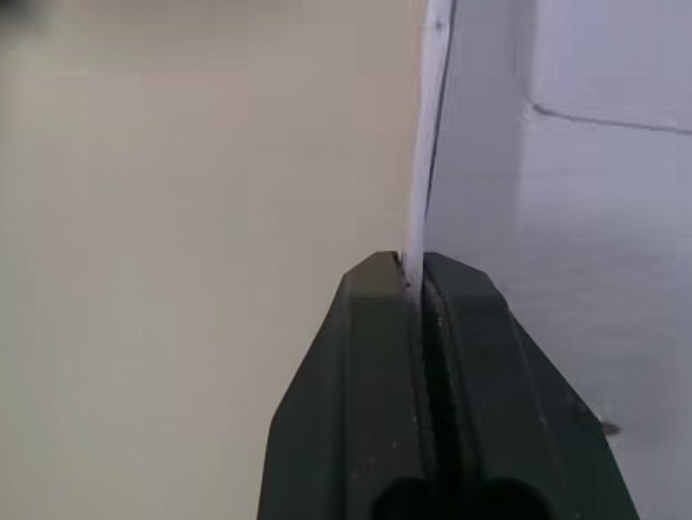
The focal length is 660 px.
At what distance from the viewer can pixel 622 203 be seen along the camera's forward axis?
111mm

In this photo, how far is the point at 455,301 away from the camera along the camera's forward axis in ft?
0.251

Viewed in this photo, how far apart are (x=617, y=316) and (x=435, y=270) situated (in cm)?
4.2

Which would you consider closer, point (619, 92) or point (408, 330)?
point (408, 330)

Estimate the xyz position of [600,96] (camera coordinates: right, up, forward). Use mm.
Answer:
(44, 28, 112)

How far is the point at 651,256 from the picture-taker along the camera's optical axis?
110 millimetres

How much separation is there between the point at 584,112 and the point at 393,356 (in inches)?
2.60

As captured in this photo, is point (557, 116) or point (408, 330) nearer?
point (408, 330)

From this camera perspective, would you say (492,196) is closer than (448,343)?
No

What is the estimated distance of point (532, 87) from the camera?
11.2cm

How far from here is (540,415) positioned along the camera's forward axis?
64 millimetres

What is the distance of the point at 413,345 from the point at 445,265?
0.058 feet

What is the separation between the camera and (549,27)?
0.369ft

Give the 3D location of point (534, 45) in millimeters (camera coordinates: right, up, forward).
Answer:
(33, 37, 112)

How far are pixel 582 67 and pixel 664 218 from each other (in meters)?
0.029

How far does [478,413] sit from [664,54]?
3.19 inches

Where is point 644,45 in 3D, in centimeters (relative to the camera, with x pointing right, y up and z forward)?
(5.2, 3.7, 11.1)

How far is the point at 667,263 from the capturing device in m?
0.109

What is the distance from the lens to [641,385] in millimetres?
108

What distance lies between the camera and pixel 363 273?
0.084 metres
